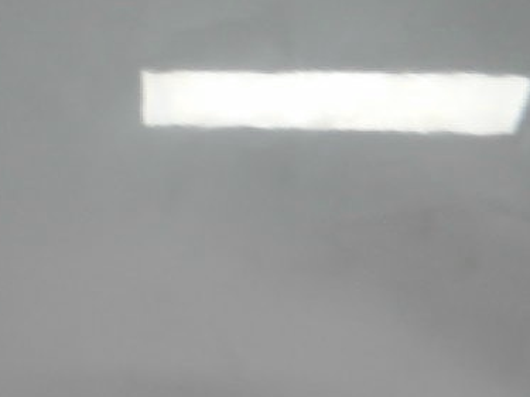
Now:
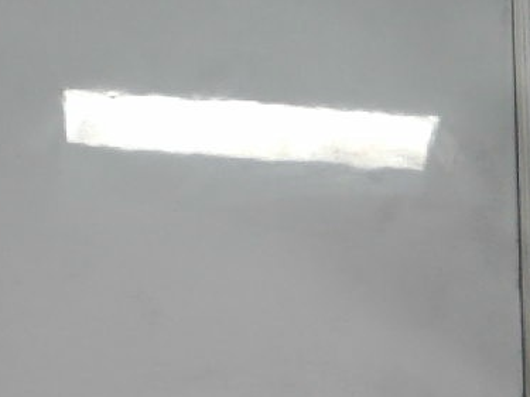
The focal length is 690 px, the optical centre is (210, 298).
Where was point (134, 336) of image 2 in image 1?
[211, 387]
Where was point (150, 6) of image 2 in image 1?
[216, 55]
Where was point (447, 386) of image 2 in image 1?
out of view
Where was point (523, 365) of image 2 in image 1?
out of view
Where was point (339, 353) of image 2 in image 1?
out of view
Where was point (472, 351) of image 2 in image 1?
out of view
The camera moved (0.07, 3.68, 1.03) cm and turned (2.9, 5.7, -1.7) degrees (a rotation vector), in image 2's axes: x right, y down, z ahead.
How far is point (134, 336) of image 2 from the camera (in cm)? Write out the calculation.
Match in image 1: (211, 387)
Lens distortion: small
Without the rotation = (211, 387) rotated by (-2.9, -5.7, 1.7) degrees = (139, 422)
Parallax in y = 422 - 336 = 86 px
Pixels from centre = 422 - 298 = 124 px
Depth = (focal length * move down - pixels from centre * move ahead) / parallax = (690 * 3.68 - 124 * 1.03) / 86 = (2539.2 - 127.72) / 86 = 2411.48 / 86 = 28.0 cm
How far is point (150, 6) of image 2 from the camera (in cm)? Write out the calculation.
Match in image 1: (216, 55)
Lens distortion: small
Without the rotation = (216, 55) rotated by (-2.9, -5.7, 1.7) degrees = (154, 92)
Parallax in y = 92 - 6 = 86 px
Pixels from centre = 92 - 298 = -206 px
Depth = (focal length * move down - pixels from centre * move ahead) / parallax = (690 * 3.68 - (-206) * 1.03) / 86 = (2539.2 - (-212.18)) / 86 = 2751.38 / 86 = 32.0 cm
